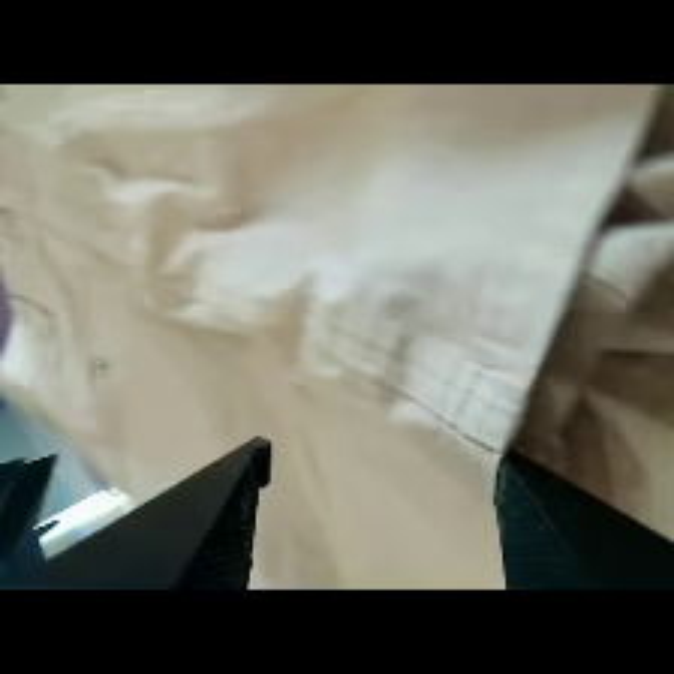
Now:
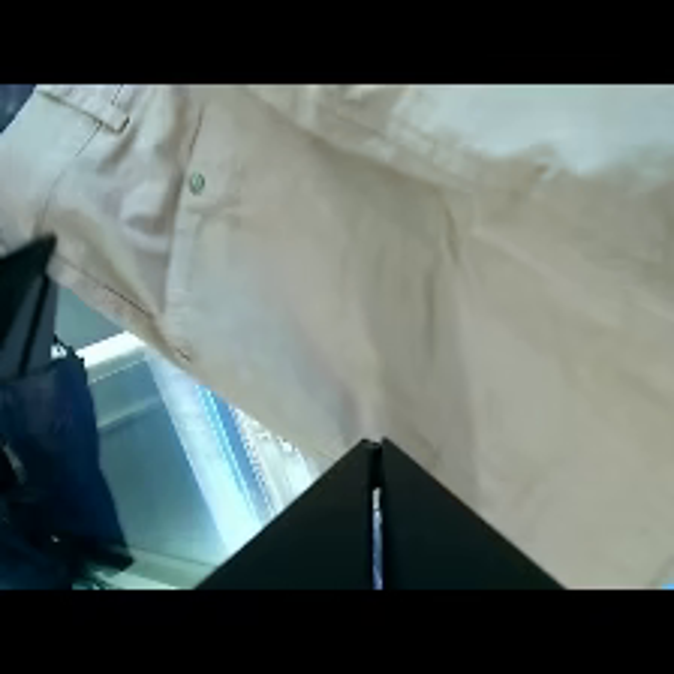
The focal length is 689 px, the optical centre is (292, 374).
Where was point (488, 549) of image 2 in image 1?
on the gripper
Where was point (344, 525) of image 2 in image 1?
on the gripper
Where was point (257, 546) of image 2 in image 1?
on the gripper
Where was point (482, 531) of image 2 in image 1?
on the gripper
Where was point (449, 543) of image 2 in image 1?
on the gripper
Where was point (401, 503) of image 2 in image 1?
on the gripper
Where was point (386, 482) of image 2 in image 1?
on the gripper
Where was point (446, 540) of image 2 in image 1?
on the gripper
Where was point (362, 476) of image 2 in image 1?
on the gripper
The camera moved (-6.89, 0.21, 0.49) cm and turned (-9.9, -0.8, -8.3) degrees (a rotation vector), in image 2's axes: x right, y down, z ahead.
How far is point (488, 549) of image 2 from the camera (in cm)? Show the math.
Match in image 1: it moves with the camera, so can't triangulate
Estimated depth ≈ 11.0 cm
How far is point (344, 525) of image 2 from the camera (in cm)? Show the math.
Match in image 1: it moves with the camera, so can't triangulate
Estimated depth ≈ 11.9 cm
